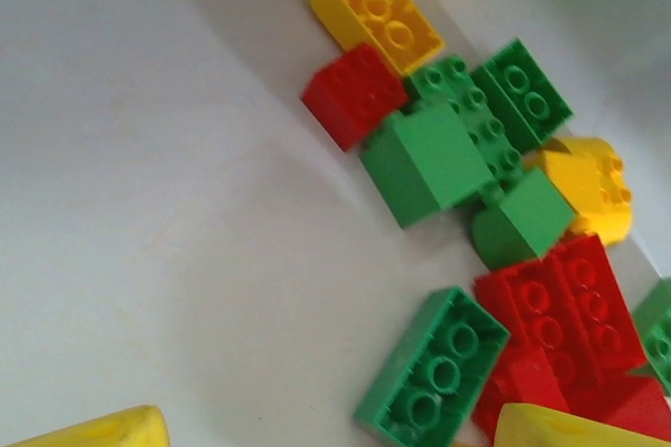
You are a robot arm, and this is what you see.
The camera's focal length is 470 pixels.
**If you slide a card upward over the picture from the bottom, which of the red lego seen at x=350, y=96 or the yellow brick seen at x=361, y=7 disappears sooner?
A. the red lego B. the yellow brick**
A.

**If this image loads line by line from the top down, which of the red lego seen at x=350, y=96 or the yellow brick seen at x=361, y=7 appears on screen first?
A. the yellow brick B. the red lego**
A.

